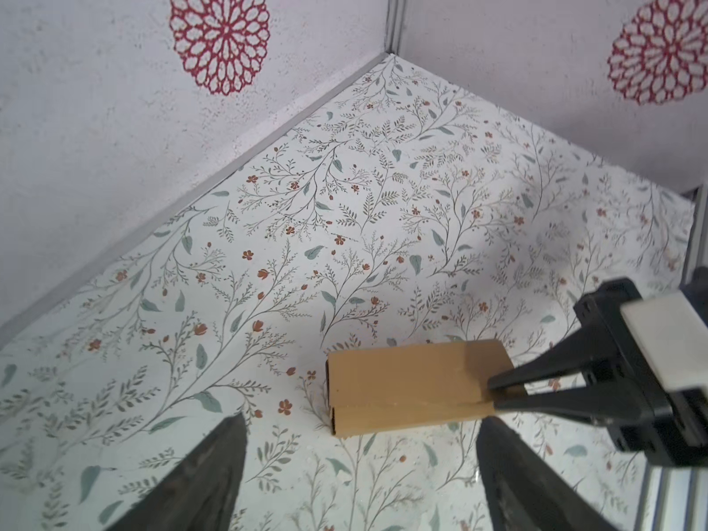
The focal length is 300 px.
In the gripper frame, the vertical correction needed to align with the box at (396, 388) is 3.7 inches down.
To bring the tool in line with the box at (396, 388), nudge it right.
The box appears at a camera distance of 8.9 inches.
